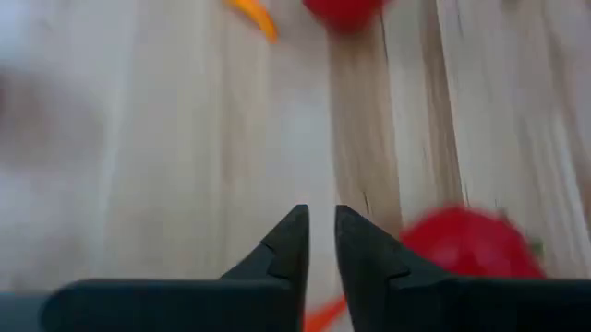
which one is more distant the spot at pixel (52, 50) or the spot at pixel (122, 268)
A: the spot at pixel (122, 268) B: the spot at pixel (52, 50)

B

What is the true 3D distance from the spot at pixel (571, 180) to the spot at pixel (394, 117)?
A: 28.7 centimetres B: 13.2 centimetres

B

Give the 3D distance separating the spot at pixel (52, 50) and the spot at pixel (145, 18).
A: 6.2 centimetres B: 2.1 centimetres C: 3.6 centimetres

A

